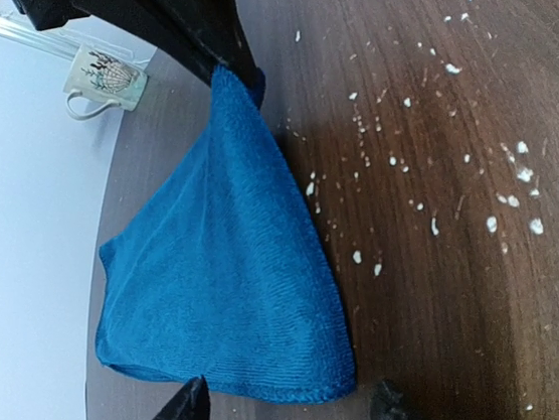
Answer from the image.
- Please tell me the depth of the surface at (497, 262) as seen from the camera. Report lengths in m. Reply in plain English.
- From the look of it, the surface at (497, 262) is 0.078 metres from the camera.
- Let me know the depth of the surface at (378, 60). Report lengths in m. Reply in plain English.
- From the lens, the surface at (378, 60) is about 0.130 metres away.
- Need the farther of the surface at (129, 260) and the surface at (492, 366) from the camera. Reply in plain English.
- Comparing the surface at (129, 260) with the surface at (492, 366), the object at greater depth is the surface at (129, 260).
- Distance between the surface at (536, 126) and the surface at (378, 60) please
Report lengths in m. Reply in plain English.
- The Euclidean distance from the surface at (536, 126) to the surface at (378, 60) measures 0.074 metres.
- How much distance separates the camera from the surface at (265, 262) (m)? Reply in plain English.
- The estimated depth of the surface at (265, 262) from the camera is 0.126 metres.
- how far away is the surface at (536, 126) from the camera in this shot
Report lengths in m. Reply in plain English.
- The estimated depth of the surface at (536, 126) from the camera is 0.075 metres.
